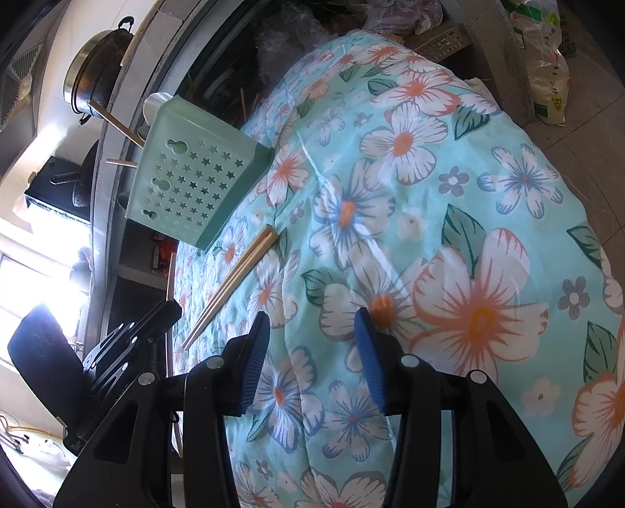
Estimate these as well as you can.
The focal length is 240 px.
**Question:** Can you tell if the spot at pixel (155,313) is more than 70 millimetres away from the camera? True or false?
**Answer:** true

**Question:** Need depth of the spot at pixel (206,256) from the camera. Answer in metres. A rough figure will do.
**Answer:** roughly 0.34 metres

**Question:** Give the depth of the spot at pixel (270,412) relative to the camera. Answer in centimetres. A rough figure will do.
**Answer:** roughly 14 centimetres

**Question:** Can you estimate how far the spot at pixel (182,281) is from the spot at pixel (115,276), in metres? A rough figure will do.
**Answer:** roughly 0.82 metres

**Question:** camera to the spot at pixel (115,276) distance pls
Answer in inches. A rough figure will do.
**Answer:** roughly 34 inches

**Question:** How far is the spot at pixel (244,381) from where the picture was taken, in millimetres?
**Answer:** roughly 75 millimetres

